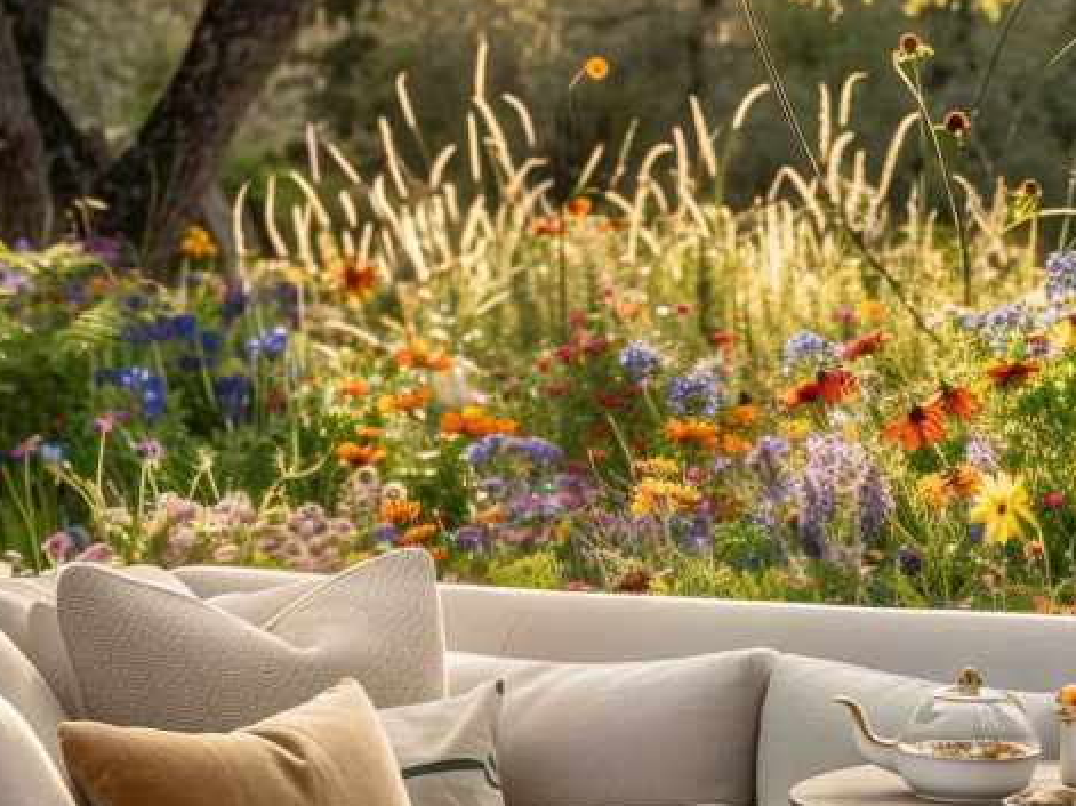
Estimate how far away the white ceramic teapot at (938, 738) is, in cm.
294.3
